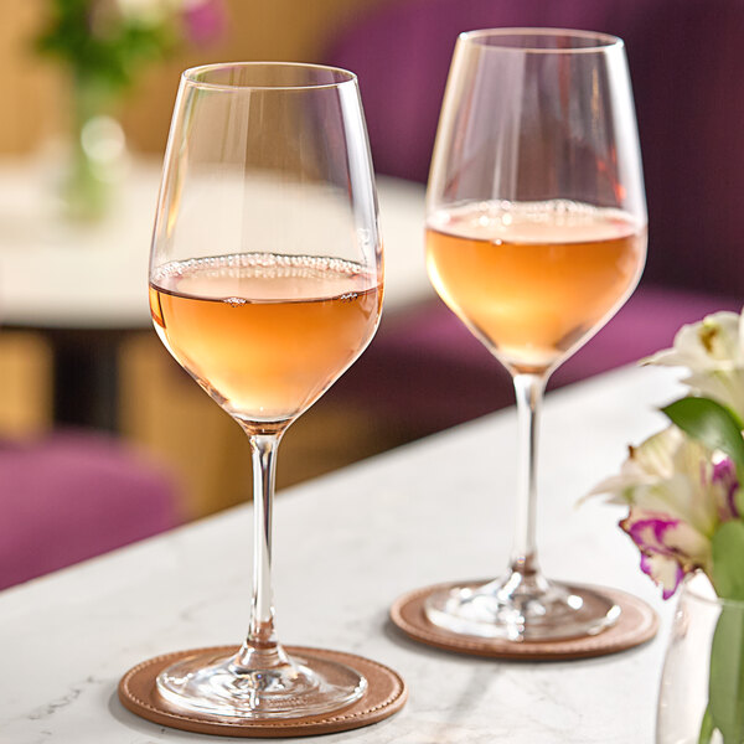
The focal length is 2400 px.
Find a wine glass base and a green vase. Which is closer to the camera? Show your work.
Wine glass base: at (261, 687), depth: about 83.9 cm
Green vase: at (92, 153), depth: about 235.0 cm
Depths: 83.9 < 235.0
Closer to the camera: wine glass base
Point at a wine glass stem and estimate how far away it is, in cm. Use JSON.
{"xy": [262, 559], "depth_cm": 83.5}
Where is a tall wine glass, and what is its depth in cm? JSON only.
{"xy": [264, 311], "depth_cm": 81.3}
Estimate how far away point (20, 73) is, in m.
3.220
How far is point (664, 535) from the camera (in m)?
0.737
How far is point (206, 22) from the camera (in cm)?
244.1
